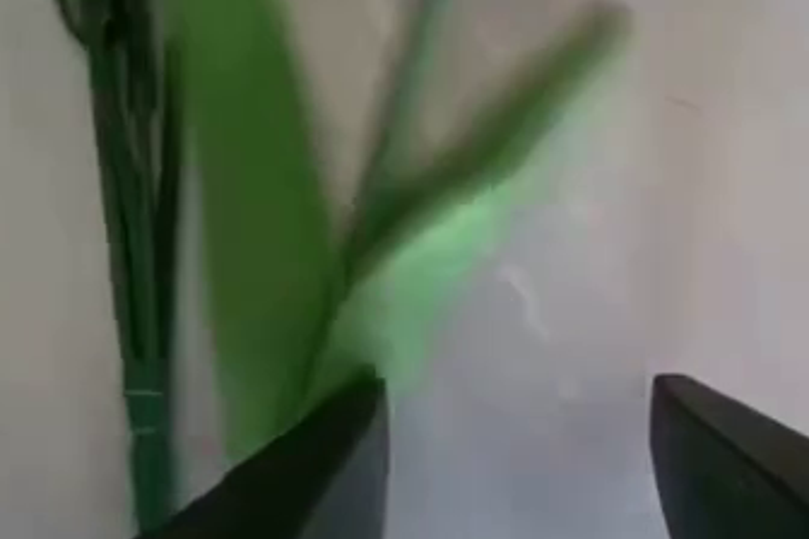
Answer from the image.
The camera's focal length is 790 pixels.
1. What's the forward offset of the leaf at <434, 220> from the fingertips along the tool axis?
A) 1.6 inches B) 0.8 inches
B
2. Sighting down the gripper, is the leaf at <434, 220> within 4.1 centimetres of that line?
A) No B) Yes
B
